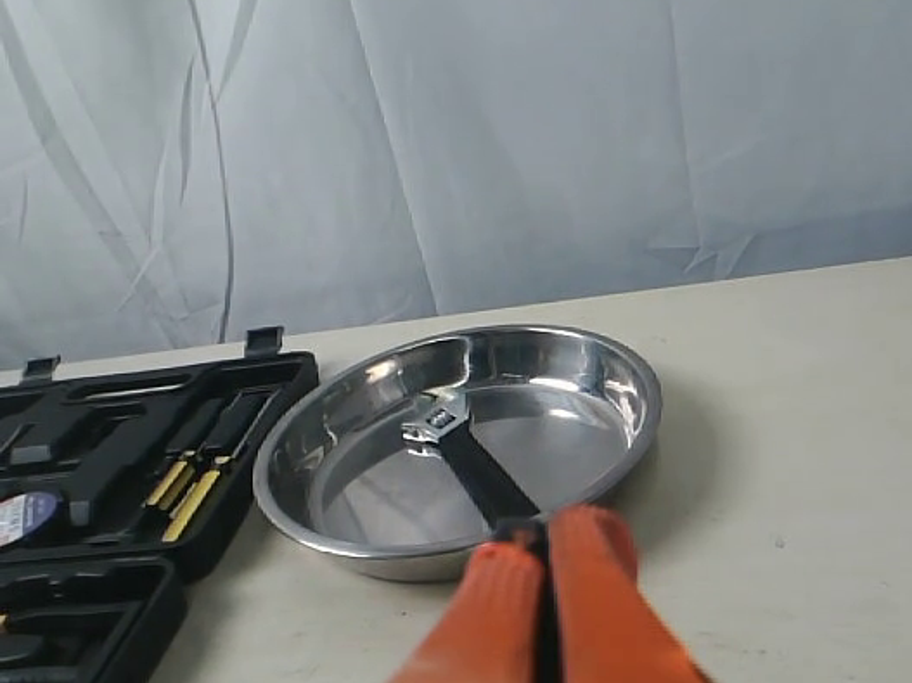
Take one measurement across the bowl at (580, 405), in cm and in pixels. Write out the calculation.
True size ≈ 22.1 cm
Edges: (286, 535), (629, 348)
Apparent size = √((629 - 286)² + (535 - 348)²) = 391 px
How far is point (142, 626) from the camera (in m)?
0.40
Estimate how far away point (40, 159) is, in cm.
76.8
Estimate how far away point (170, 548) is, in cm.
44.7
